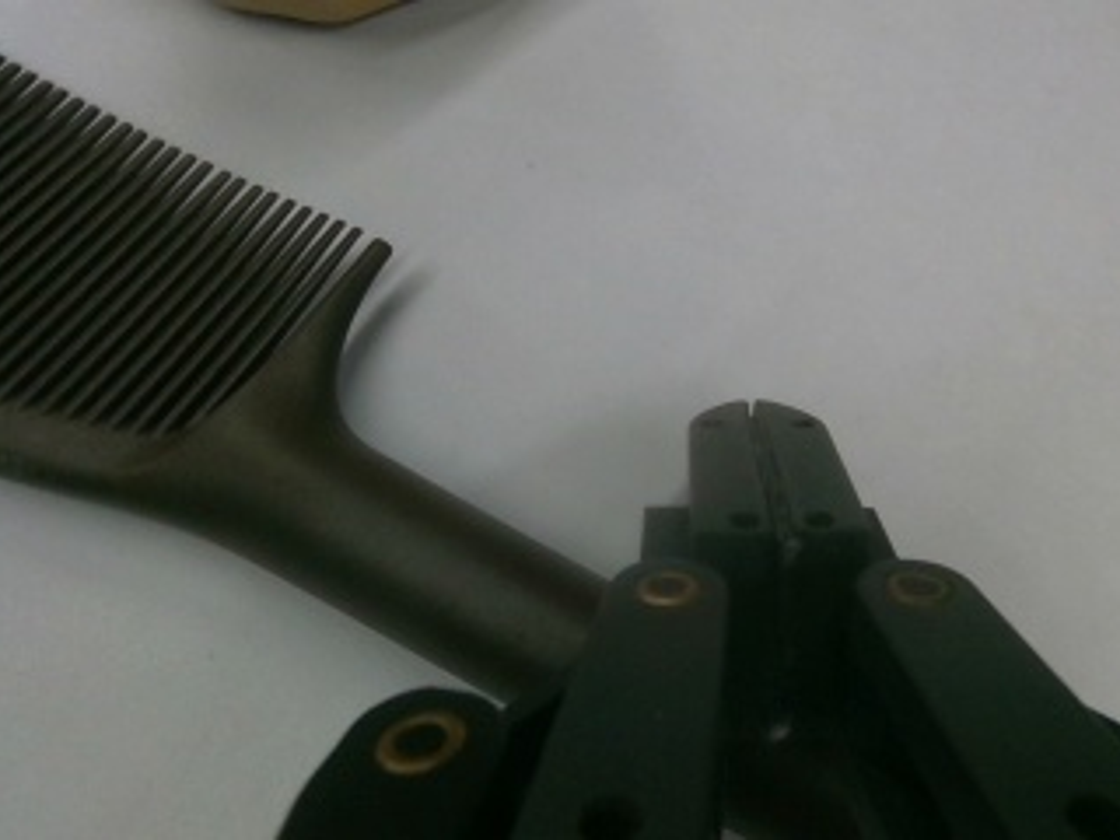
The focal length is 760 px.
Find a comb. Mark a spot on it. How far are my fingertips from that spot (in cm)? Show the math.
Where the fingertips would meet: at (745, 463), depth ≈ 11.2 cm
Comb: at (148, 288), depth ≈ 10.7 cm
Ahead = object depth - fingertip depth = 10.7 - 11.2 = -0.5 cm
Right of the fingertips ≈ -8.5 cm
Down from the fingertips ≈ -2.5 cm
Distance = √(ahead² + right² + down²) = √((-0.5)² + (-8.5)² + (-2.5)²) = 8.9 cm
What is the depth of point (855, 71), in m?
0.148
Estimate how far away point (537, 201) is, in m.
0.124
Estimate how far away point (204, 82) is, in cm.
11.9
